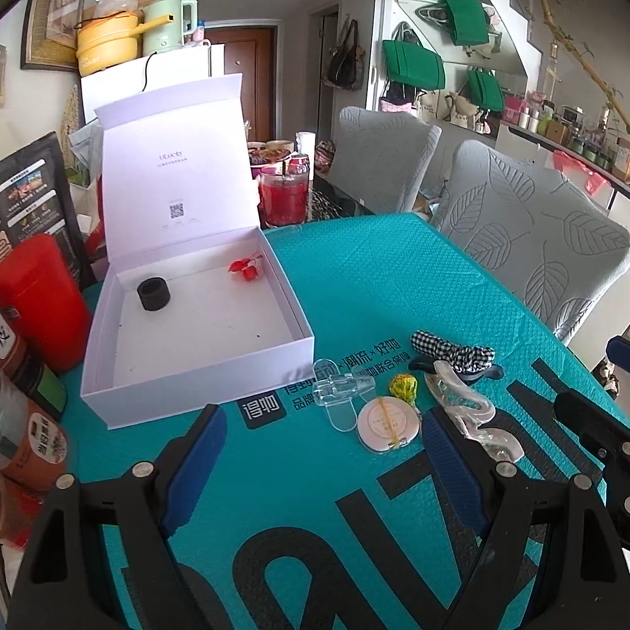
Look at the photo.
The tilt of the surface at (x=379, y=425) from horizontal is 6°.
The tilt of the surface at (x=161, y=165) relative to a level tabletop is 51°.
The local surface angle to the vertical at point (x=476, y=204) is 23°.
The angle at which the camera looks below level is 45°.
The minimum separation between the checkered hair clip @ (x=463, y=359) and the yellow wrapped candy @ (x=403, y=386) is 1.5 inches.
